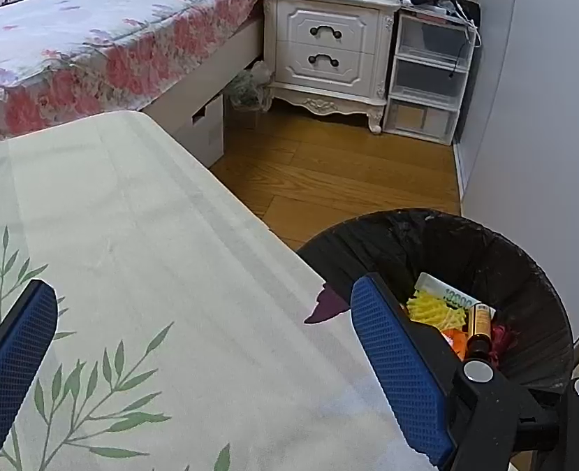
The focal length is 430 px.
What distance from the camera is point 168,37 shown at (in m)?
0.93

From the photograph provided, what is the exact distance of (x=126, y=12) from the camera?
2.909ft

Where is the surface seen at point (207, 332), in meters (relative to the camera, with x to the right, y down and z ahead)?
(-0.041, 0.052, 0.220)

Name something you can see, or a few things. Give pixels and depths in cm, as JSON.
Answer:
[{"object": "bed", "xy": [2, 52], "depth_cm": 61.1}]

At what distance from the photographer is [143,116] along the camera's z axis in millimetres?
399

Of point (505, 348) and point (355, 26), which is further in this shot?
point (355, 26)

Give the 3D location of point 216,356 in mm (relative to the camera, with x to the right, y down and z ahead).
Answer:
(-35, 62, 209)

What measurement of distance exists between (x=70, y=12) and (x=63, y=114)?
1.481 feet

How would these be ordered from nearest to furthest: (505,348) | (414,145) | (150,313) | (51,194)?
(150,313) → (51,194) → (505,348) → (414,145)

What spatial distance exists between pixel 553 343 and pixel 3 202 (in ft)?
1.54

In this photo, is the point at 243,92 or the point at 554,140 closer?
the point at 554,140

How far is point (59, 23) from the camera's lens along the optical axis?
2.587 ft

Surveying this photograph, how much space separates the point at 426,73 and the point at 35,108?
4.753ft

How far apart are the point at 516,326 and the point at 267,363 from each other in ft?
0.94

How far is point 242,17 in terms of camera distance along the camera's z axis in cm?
134.4

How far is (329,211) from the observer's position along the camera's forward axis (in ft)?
4.34

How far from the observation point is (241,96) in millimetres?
1528

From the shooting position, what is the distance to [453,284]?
0.44 meters
